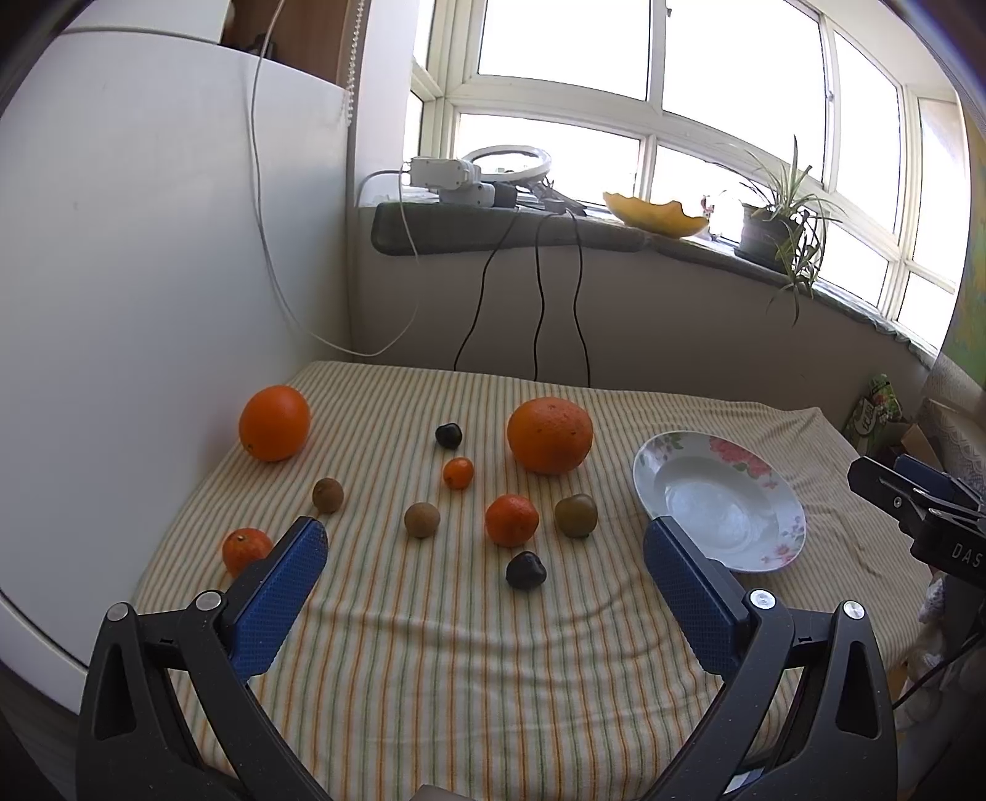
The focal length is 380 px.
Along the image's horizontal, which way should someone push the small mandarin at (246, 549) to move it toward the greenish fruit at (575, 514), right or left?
right
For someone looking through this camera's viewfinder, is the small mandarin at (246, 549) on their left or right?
left
